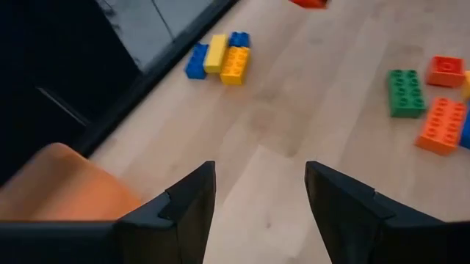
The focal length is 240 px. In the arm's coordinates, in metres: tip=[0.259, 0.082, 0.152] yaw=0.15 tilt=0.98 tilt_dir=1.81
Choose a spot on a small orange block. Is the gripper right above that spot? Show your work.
Small orange block: at (438, 139)
Going straight down, the gripper lands at: (268, 245)
Error right in the picture: about 0.187 m
Error up in the picture: about 0.093 m
Picture right, in the arm's axes = (cos(yaw), sin(yaw)) = (cos(0.15), sin(0.15)) = (0.989, 0.149)
Picture up, in the arm's axes = (-sin(yaw), cos(yaw)) = (-0.149, 0.989)
Move = error right * picture right + error up * picture up = 0.187 * (0.989, 0.149) + 0.093 * (-0.149, 0.989) = (0.171, 0.120) m
New position = tip + move = (0.259, 0.082) + (0.171, 0.120) = (0.430, 0.202) m
Length of the move = sqrt(0.171^2 + 0.120^2) = 0.209 m
Lined up (within 0.02 m)? 0.209 >= 0.02, so no
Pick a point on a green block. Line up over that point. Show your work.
Green block: at (407, 102)
Going straight down, the gripper lands at: (268, 245)
Error right in the picture: about 0.175 m
Error up in the picture: about 0.146 m
Picture right, in the arm's axes = (cos(yaw), sin(yaw)) = (cos(0.15), sin(0.15)) = (0.989, 0.149)
Picture up, in the arm's axes = (-sin(yaw), cos(yaw)) = (-0.149, 0.989)
Move = error right * picture right + error up * picture up = 0.175 * (0.989, 0.149) + 0.146 * (-0.149, 0.989) = (0.151, 0.170) m
New position = tip + move = (0.259, 0.082) + (0.151, 0.170) = (0.410, 0.252) m
Length of the move = sqrt(0.151^2 + 0.170^2) = 0.227 m
Lined up already (within 0.02 m)? 0.227 >= 0.02, so no
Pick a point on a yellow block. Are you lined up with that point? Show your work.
Yellow block: at (232, 74)
Going straight down, the gripper lands at: (268, 245)
Error right in the picture: about -0.036 m
Error up in the picture: about 0.232 m
Picture right, in the arm's axes = (cos(yaw), sin(yaw)) = (cos(0.15), sin(0.15)) = (0.989, 0.149)
Picture up, in the arm's axes = (-sin(yaw), cos(yaw)) = (-0.149, 0.989)
Move = error right * picture right + error up * picture up = -0.036 * (0.989, 0.149) + 0.232 * (-0.149, 0.989) = (-0.070, 0.224) m
New position = tip + move = (0.259, 0.082) + (-0.070, 0.224) = (0.189, 0.306) m
Length of the move = sqrt((-0.070)^2 + 0.224^2) = 0.235 m
Lined up (within 0.02 m)? 0.235 >= 0.02, so no
